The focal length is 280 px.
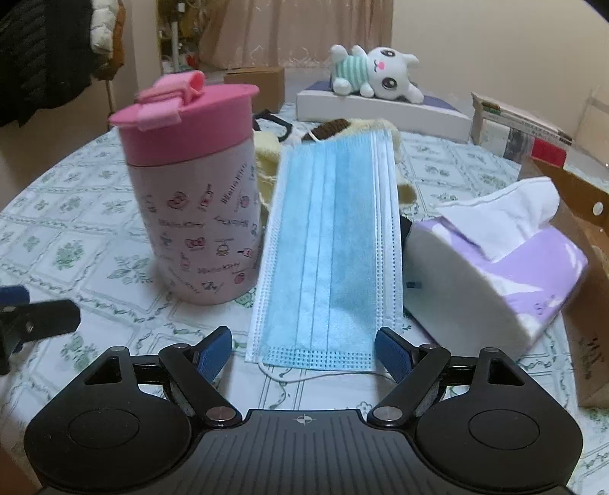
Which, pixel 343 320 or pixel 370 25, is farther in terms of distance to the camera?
pixel 370 25

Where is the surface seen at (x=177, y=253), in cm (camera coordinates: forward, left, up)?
(16.3, 7.7, 0.7)

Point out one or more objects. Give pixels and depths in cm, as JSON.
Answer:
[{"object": "white box", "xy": [381, 110], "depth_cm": 47.3}, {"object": "blue face mask", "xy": [327, 244], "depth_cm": 18.7}]

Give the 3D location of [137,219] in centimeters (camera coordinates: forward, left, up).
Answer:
(26.4, 17.5, 4.7)

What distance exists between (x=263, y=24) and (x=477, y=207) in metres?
2.214

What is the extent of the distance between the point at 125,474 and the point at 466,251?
0.157 meters

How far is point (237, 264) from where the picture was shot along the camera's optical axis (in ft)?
0.605

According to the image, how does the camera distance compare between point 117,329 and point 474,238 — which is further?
point 117,329

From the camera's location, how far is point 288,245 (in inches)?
7.62

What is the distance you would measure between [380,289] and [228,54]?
2329 millimetres

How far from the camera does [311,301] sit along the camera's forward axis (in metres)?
0.176

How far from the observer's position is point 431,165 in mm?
376

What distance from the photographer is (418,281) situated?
0.542ft

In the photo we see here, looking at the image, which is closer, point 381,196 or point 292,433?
point 292,433

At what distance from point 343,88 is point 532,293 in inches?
19.63

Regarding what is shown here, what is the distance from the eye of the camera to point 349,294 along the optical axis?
6.75 inches

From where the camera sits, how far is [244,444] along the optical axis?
0.154 ft

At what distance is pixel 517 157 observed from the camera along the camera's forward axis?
0.447 m
